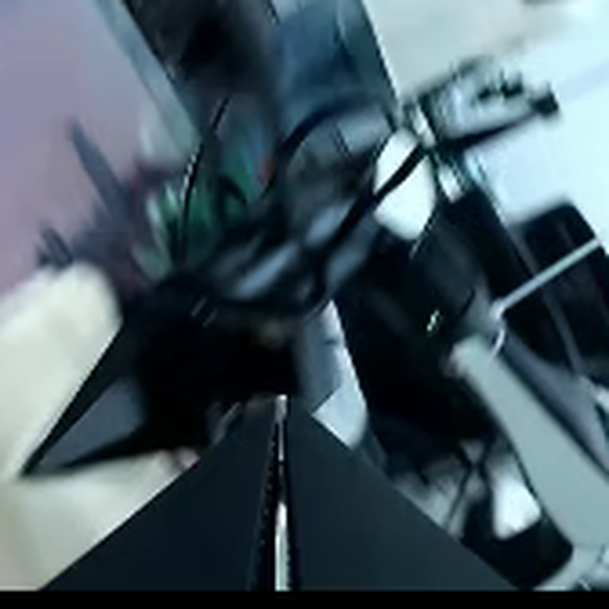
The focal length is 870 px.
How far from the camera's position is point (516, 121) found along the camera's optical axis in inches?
101.25

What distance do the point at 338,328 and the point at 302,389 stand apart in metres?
0.118

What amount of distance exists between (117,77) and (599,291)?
1.047 metres

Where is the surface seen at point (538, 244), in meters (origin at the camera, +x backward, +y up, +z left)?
(-1.708, 0.117, -0.455)

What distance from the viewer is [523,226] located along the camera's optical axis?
1.716m

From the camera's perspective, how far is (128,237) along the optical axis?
0.913 metres

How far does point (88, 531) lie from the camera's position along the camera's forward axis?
0.698 metres

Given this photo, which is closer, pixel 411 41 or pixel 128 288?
pixel 128 288

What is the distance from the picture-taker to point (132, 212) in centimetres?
94.2

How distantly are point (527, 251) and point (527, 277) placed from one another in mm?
56

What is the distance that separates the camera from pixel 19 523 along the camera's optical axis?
0.633 metres

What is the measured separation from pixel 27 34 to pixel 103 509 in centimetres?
48.5

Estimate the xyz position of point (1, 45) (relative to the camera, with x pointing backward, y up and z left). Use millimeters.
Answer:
(-827, 250, 291)

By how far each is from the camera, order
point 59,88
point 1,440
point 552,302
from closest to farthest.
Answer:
point 1,440
point 59,88
point 552,302

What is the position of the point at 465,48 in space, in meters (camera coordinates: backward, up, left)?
(-2.175, 0.637, -0.401)

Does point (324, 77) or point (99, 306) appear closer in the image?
point (99, 306)

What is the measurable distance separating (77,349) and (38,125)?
0.764 ft

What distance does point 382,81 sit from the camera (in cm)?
223.5

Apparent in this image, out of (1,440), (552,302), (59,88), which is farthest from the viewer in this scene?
(552,302)

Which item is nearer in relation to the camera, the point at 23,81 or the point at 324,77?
the point at 23,81

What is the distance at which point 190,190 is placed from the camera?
0.942 metres

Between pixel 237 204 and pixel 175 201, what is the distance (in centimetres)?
6.9

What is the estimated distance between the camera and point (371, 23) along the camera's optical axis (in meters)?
2.080
